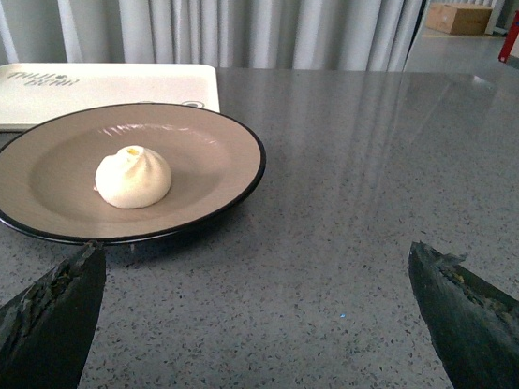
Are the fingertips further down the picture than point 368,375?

no

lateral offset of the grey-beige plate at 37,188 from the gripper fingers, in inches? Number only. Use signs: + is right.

-5.9

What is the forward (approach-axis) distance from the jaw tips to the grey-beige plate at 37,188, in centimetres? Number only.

16.6

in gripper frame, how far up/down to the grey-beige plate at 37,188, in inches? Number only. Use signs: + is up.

-3.5

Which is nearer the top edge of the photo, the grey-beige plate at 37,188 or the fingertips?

the grey-beige plate at 37,188

